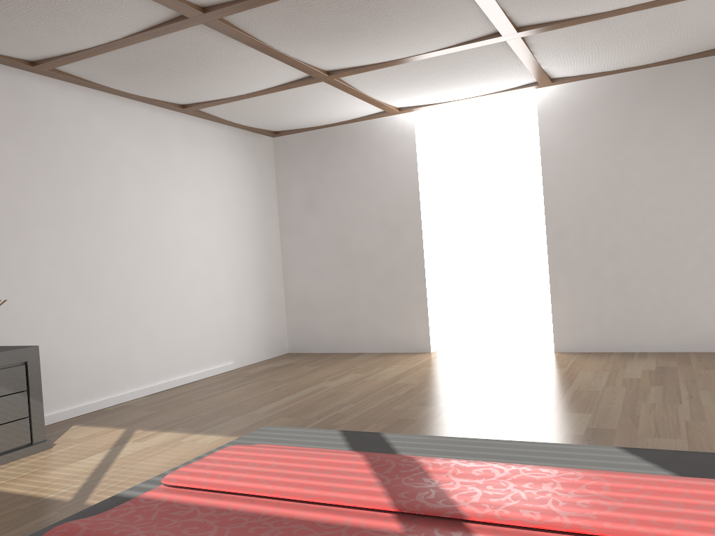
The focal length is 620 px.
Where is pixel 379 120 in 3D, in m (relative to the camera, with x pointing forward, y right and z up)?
(6.40, 0.23, 1.53)

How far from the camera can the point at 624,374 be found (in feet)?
14.8

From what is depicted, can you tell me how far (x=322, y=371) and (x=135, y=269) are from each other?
1.83 metres

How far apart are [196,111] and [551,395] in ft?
12.2

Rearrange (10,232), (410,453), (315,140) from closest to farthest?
(410,453) → (10,232) → (315,140)

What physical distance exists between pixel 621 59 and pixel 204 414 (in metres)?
3.97

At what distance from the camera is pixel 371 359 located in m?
6.12

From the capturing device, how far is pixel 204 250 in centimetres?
582

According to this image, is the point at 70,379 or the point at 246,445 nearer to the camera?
the point at 246,445

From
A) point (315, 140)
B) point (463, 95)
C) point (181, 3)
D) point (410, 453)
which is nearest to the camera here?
point (410, 453)

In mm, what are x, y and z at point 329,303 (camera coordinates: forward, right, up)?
(6744, -308, -392)

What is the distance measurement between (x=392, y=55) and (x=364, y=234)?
255 cm

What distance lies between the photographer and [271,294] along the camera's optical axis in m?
6.76

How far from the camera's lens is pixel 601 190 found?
216 inches

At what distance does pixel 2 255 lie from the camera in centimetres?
403

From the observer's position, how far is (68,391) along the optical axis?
441 cm

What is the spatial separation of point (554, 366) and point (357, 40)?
9.77 ft

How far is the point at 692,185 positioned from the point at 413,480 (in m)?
4.59

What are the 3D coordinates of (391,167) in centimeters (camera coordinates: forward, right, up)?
(636, 35, 103)

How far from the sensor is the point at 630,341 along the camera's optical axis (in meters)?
5.43

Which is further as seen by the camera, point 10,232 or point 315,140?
point 315,140

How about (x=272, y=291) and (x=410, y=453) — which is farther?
(x=272, y=291)

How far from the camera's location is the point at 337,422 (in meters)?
3.73
